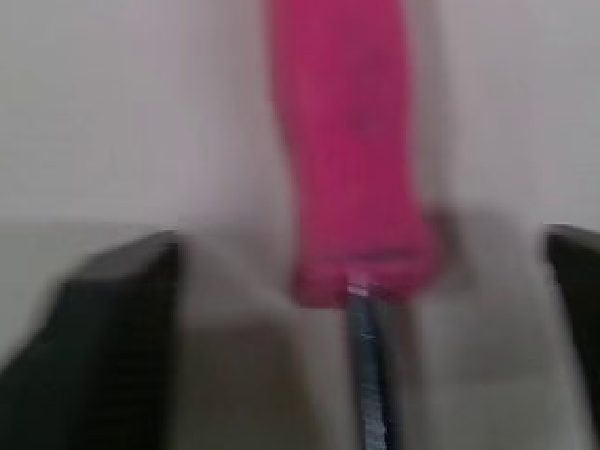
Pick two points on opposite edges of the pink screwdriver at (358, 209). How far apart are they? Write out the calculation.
Real size ≈ 1.5 cm
Opposite edges: (296, 216), (417, 203)
Size in the image = √((417 - 296)² + (216 - 203)²) = 122 px
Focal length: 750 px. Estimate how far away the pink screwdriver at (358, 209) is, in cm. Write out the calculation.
Distance = focal length × real size / size in the image = 750 × 1.5 / 122 = 9.2 cm
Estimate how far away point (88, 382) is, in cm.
6.6
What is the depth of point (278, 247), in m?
0.102
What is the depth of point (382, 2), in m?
0.100
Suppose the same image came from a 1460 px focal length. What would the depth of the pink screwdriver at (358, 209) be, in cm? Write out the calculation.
Distance = focal length × real size / size in the image = 1460 × 1.5 / 122 = 18.0 cm
